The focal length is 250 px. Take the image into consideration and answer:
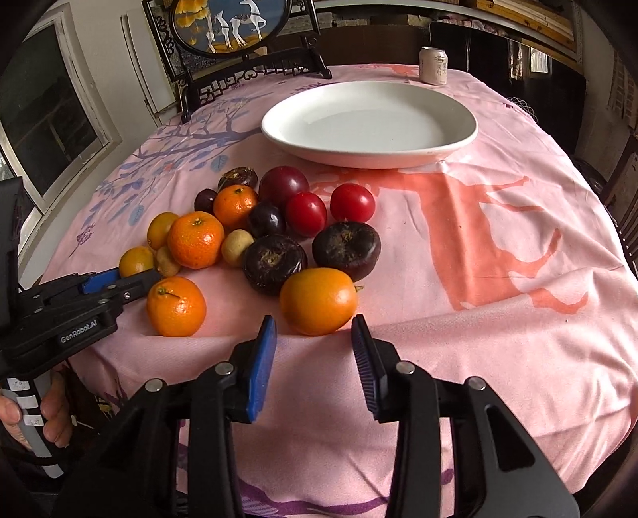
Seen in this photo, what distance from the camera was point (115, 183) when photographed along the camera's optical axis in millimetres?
359

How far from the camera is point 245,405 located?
66 mm

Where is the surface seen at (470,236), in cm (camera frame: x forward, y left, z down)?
(15.2, -11.2, -1.7)

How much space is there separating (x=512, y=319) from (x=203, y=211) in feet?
0.74

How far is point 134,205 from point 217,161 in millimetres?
137

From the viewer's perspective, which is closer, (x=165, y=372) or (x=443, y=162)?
(x=165, y=372)

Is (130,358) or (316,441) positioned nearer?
(316,441)

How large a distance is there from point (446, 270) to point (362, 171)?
0.12 m

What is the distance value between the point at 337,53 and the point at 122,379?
4.512 ft

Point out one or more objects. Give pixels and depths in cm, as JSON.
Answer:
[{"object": "empty white plate", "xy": [370, 119], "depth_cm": 27.1}, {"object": "drink can", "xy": [434, 66], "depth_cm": 35.0}]

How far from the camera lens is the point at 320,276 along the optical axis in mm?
122

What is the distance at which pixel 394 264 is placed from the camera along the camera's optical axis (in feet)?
0.50

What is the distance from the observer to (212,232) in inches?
6.48

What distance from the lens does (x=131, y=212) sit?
25.9cm

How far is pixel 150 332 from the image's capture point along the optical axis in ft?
0.47

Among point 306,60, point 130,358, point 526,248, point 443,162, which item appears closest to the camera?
point 130,358

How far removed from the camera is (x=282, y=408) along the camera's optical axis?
101 mm

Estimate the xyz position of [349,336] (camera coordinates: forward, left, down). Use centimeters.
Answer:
(12.0, -1.7, 3.9)
